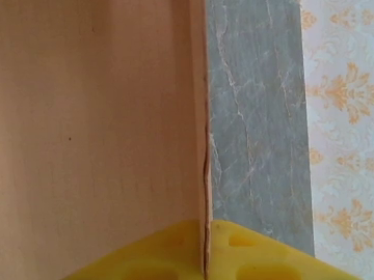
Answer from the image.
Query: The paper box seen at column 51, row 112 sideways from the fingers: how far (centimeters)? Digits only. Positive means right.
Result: -4.7
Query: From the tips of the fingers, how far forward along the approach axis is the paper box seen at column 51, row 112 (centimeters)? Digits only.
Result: 3.4
